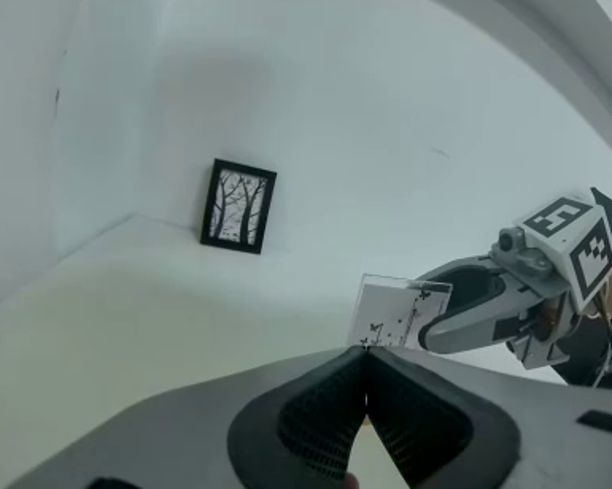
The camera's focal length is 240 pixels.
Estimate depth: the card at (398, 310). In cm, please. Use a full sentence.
The picture puts the card at (398, 310) at a depth of 18.2 cm.
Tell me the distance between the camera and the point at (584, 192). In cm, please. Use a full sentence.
In this image, the depth of the point at (584, 192) is roughly 40.6 cm.
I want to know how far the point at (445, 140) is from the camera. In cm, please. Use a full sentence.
Seen from the camera, the point at (445, 140) lies at a depth of 39.3 cm.
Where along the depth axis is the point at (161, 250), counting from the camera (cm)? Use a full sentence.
The picture puts the point at (161, 250) at a depth of 38.5 cm.
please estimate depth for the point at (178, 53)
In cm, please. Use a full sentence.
From the lens, the point at (178, 53) is about 34.4 cm away.
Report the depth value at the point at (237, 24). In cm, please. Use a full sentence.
The point at (237, 24) lies at roughly 32.6 cm from the camera.
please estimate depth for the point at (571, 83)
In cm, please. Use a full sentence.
The distance between the lens and the point at (571, 83) is 29.2 cm.
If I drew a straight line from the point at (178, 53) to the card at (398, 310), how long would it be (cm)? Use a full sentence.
The estimated distance from the card at (398, 310) to the point at (178, 53) is 52.1 cm.
